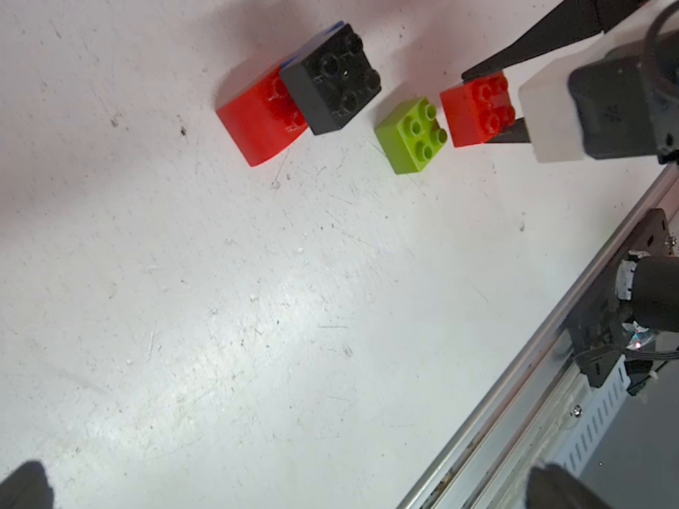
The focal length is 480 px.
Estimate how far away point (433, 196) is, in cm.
31.8
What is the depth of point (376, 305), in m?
0.29
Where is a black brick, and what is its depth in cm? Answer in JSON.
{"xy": [330, 78], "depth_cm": 20.4}
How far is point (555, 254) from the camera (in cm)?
39.9
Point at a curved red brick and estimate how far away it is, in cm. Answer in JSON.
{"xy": [257, 126], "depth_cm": 22.8}
